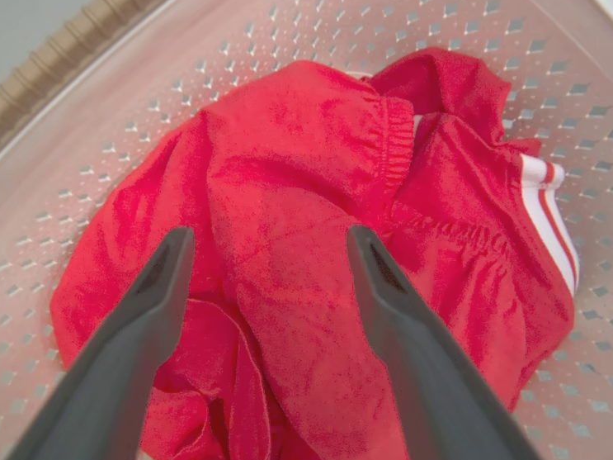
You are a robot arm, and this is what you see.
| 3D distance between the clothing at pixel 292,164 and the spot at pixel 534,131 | 127 mm |
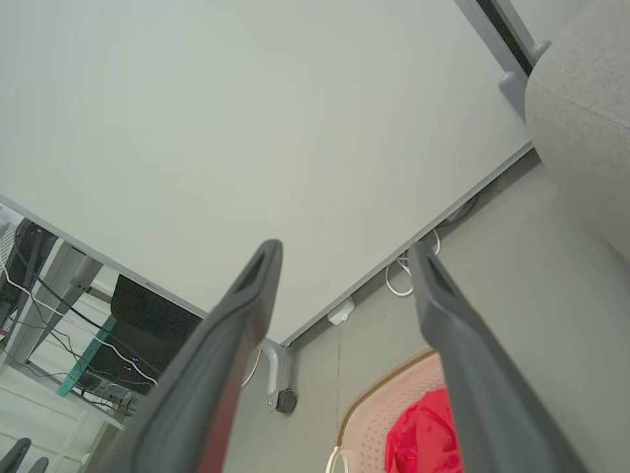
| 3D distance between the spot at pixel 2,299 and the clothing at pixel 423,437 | 1448 mm |
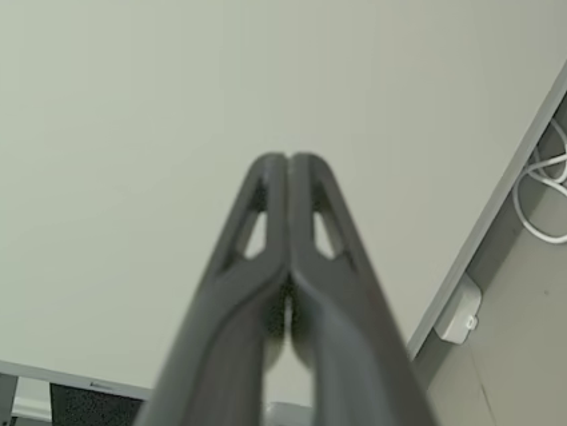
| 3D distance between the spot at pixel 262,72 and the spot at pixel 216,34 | 69 mm |
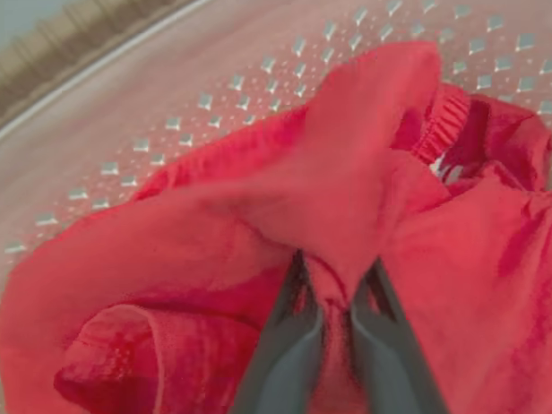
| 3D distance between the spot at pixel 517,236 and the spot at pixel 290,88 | 108 mm |
